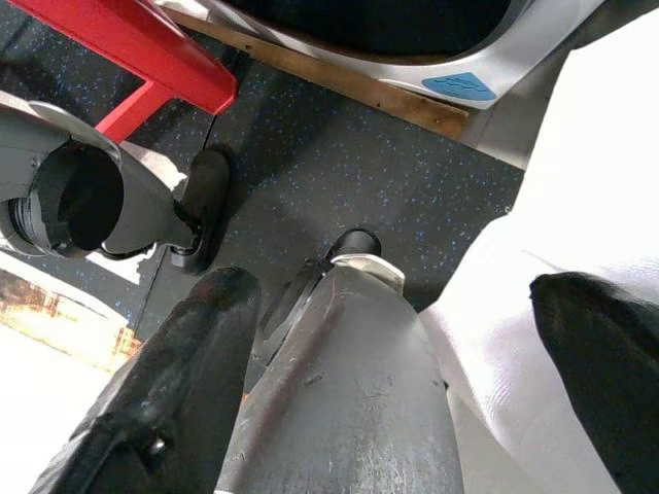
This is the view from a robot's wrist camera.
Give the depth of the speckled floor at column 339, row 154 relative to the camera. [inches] 23.6
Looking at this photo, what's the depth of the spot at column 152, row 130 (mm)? 634
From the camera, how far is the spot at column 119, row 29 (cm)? 39.8
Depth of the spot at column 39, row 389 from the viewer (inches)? 28.2
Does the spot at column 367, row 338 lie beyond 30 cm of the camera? no
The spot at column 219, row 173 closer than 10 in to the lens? no
